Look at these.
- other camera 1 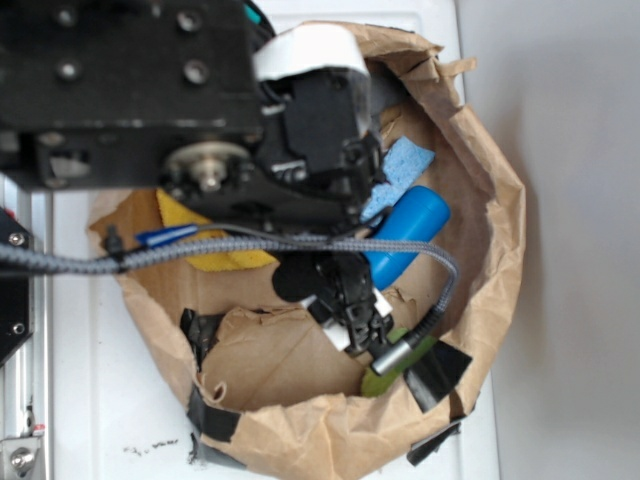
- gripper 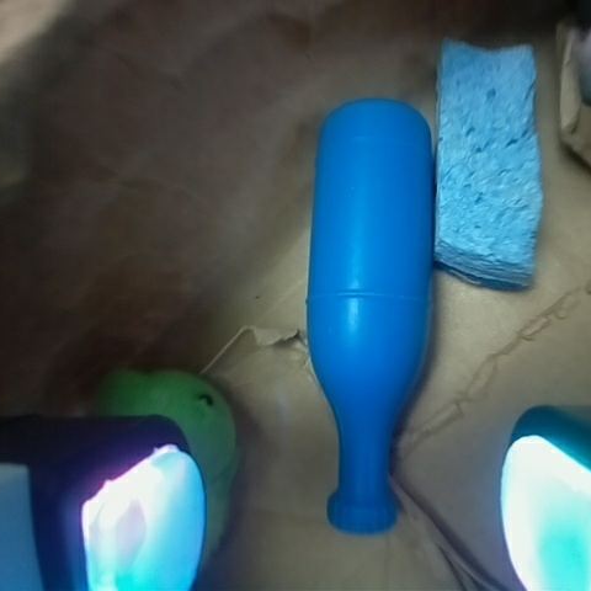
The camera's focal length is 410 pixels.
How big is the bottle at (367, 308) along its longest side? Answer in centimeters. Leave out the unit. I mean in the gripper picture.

11.0

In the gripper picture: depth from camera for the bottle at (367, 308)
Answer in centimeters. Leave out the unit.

10.0

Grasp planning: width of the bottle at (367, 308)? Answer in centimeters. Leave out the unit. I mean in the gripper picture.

3.2

